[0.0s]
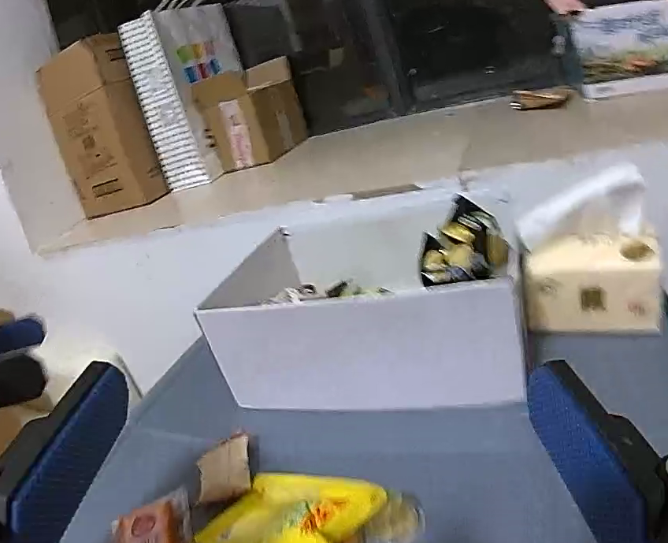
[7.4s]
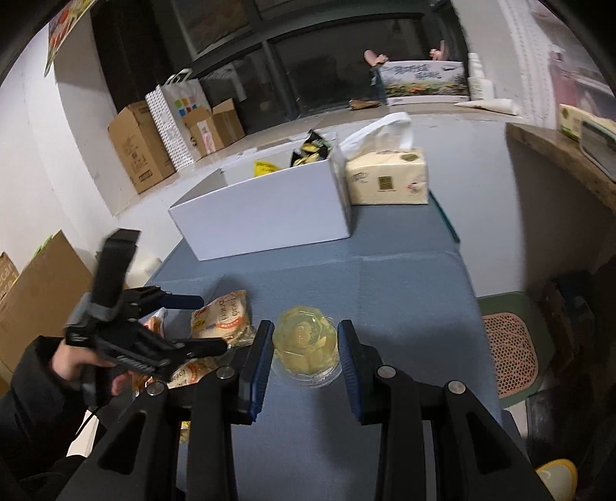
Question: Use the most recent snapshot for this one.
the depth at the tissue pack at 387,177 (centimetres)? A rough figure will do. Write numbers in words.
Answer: Thirty-three centimetres.

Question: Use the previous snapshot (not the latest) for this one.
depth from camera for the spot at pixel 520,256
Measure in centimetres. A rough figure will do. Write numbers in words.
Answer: Forty-three centimetres.

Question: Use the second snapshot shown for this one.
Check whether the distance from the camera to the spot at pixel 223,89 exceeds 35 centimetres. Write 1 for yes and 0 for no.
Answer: 1

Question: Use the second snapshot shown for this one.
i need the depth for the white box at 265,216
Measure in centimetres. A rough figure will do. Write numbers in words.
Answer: Thirty-three centimetres.

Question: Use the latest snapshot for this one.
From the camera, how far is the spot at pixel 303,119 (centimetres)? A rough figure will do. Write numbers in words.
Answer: Eighty-two centimetres.

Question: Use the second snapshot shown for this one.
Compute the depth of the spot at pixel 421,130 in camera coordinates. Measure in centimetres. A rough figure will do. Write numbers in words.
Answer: Forty centimetres.

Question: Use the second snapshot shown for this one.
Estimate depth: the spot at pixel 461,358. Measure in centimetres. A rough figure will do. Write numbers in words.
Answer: Sixteen centimetres.

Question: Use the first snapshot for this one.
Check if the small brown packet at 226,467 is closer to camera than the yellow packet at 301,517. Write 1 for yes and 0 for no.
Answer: 0

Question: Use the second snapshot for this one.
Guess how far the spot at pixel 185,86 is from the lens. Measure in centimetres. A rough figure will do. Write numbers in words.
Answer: Seventy-three centimetres.

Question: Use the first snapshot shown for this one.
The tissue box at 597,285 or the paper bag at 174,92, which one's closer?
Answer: The tissue box.

